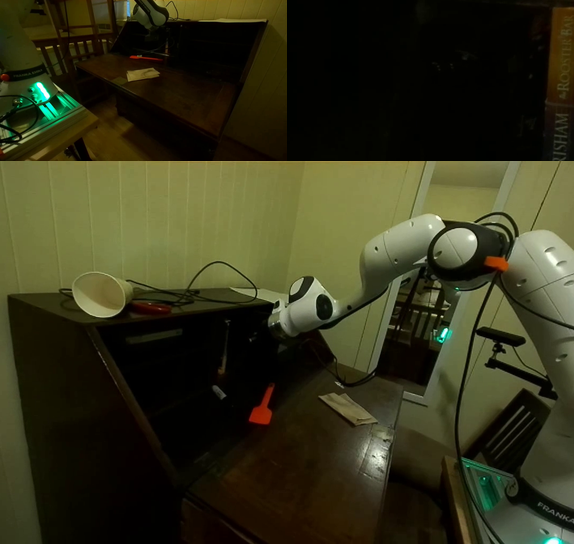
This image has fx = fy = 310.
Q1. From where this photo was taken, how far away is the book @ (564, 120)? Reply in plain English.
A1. I'd estimate 20.3 cm.

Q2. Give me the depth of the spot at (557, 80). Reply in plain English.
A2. It's roughly 21.4 cm from the lens.

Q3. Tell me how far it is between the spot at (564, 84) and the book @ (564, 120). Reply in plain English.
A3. I'd say 2.5 cm.

